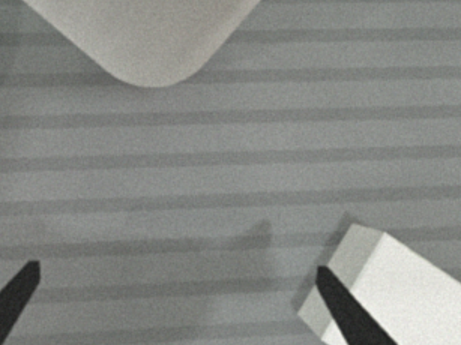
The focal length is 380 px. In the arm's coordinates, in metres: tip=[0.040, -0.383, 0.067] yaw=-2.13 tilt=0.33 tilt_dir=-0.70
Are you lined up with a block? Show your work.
Block: at (448, 335)
Spot straight below the gripper: (175, 247)
Offset right in the picture ≈ 0.088 m
Offset up in the picture ≈ -0.023 m
Picture right, in the arm's axes = (cos(yaw), sin(yaw)) = (cos(-2.13), sin(-2.13)) = (-0.531, -0.848)
Picture up, in the arm's axes = (-sin(yaw), cos(yaw)) = (0.848, -0.531)
Move = offset right × picture right + offset up × picture up = 0.088 × (-0.531, -0.848) + (-0.023) × (0.848, -0.531) = (-0.066, -0.062) m
Target = tip + move = (0.040, -0.383) + (-0.066, -0.062) = (-0.026, -0.445) m
Length of the move = √((-0.066)² + (-0.062)²) = 0.091 m
Lined up (within 0.02 m)? 0.091 ≥ 0.02, so no
